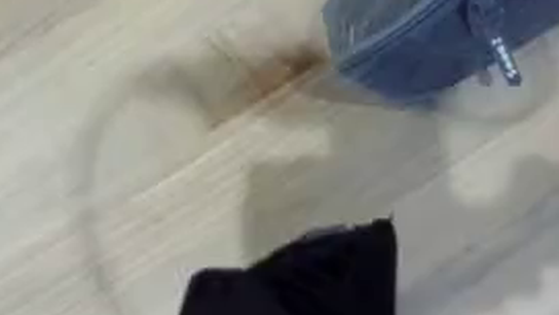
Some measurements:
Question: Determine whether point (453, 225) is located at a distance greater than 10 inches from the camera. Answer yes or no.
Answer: yes

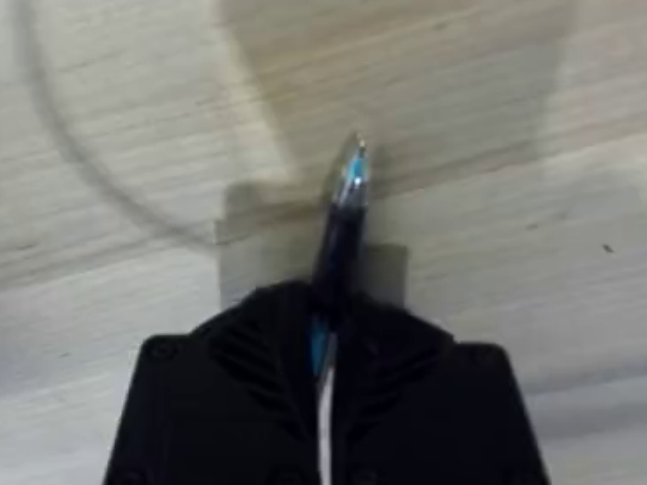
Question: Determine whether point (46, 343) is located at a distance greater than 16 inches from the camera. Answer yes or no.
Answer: no

